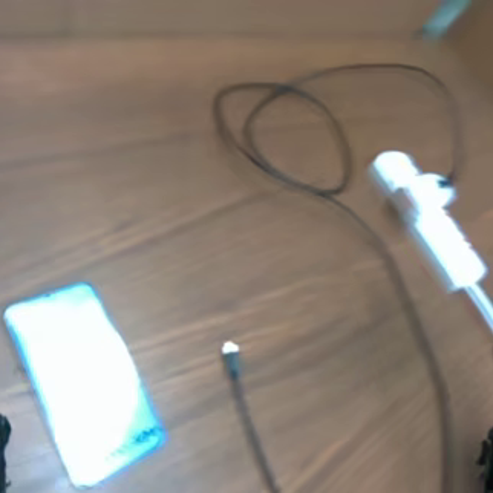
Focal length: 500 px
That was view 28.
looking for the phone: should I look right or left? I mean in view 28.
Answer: left
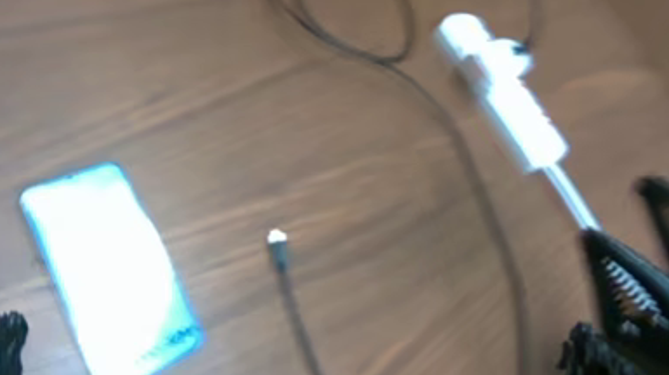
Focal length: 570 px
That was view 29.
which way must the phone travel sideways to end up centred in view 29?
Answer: right
